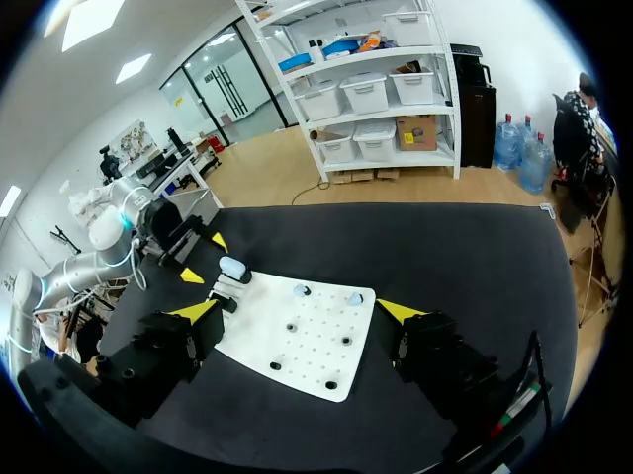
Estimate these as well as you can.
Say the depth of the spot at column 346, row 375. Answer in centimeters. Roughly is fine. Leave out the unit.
20

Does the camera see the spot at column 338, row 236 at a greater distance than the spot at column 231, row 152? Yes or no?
no

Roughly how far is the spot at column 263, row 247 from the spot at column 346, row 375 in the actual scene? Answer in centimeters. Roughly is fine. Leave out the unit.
29

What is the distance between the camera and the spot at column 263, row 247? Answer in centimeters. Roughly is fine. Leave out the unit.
42

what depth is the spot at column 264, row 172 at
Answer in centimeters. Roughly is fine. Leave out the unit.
252

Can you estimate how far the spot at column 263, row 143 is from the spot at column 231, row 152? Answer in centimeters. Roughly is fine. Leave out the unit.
85

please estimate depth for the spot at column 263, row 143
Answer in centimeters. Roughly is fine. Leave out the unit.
334

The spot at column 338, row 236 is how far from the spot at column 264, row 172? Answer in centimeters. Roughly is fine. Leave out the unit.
234

